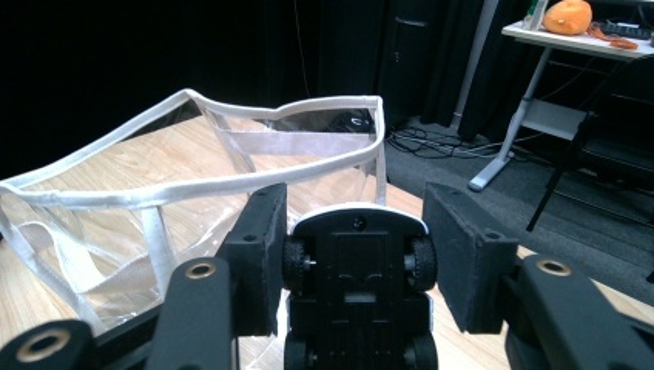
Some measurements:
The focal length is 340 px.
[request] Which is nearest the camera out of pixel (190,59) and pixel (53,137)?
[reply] pixel (53,137)
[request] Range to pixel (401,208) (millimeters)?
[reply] 484 mm
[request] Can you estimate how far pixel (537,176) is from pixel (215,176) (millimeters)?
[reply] 1743 mm
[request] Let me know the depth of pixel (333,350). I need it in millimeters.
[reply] 89 mm
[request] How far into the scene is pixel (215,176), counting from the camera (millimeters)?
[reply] 524 mm
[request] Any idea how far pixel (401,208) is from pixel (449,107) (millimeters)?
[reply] 1774 mm
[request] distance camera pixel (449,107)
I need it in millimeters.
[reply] 2055 mm
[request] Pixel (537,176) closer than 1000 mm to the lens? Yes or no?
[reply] no
